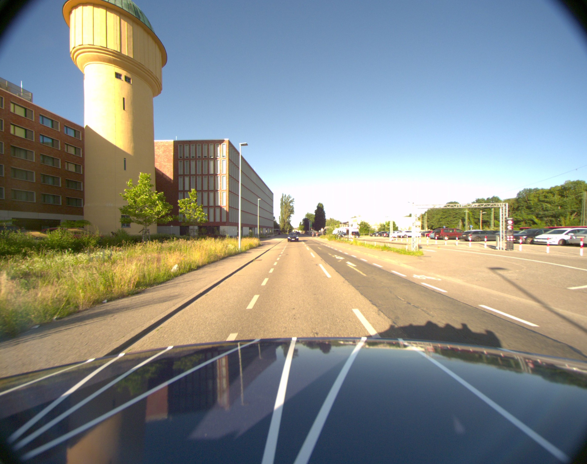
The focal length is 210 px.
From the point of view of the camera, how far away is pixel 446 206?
49.5ft

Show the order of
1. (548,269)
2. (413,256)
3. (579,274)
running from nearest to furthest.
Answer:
(579,274)
(548,269)
(413,256)

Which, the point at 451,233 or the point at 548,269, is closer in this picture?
the point at 548,269

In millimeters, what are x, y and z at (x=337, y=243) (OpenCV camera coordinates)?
(6437, 1394, 31183)

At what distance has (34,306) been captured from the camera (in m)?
3.71

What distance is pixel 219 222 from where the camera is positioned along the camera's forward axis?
43.9m

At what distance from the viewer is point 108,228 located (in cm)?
2951

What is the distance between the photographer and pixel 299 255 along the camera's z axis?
14962mm

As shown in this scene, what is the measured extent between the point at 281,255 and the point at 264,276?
24.7 ft

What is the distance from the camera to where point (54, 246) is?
10.9 meters

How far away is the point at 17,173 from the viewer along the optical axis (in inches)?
1142

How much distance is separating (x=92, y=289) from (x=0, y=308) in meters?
1.69

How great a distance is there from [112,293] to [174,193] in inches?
1802

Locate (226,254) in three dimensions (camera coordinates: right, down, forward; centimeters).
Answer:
(-448, 129, 1348)

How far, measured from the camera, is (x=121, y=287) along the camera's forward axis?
5245 millimetres

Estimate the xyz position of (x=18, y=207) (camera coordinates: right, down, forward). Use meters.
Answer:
(-38.79, -3.77, 28.98)

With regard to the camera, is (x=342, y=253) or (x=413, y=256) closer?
(x=413, y=256)

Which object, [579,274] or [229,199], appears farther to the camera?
[229,199]

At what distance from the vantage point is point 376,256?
15090 millimetres

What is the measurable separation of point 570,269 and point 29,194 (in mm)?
55612

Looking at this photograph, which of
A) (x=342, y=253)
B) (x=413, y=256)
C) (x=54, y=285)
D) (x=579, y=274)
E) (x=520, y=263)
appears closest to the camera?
(x=54, y=285)

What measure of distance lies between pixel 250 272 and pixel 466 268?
10183mm

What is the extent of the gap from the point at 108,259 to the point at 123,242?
7905 millimetres
